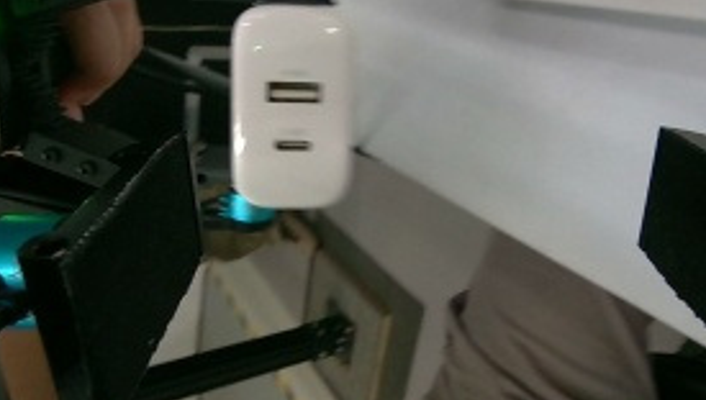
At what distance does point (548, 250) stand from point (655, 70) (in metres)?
0.109

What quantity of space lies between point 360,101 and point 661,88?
0.802 feet

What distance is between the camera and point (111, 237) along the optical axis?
0.073 meters

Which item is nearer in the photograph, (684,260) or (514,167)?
(684,260)

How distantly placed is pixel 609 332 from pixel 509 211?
7.74 inches

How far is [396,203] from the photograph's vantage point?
4.855 feet

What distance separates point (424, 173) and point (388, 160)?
4.2 centimetres

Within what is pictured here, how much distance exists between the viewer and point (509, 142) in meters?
0.317

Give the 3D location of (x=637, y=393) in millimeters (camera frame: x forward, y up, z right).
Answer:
(464, -159, 236)

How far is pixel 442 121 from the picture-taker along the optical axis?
0.364 meters

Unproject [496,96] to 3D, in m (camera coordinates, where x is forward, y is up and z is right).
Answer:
(0.322, 0.061, 0.085)

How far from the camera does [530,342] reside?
46.9 cm

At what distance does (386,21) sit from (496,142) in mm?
139

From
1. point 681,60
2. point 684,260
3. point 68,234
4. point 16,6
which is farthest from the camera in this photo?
point 681,60

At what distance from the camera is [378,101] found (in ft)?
1.389

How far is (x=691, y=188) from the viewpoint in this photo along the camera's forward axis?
9.1 centimetres

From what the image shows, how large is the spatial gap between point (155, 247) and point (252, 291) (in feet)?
7.739

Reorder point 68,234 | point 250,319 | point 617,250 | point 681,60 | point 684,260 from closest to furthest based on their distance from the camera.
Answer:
point 68,234, point 684,260, point 681,60, point 617,250, point 250,319

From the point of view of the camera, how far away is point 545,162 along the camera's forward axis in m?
0.298

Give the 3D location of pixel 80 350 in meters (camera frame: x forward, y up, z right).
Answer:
(0.068, -0.018, -0.032)

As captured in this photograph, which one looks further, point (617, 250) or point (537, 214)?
point (537, 214)

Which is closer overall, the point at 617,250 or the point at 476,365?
the point at 617,250

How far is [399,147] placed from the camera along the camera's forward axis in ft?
1.340
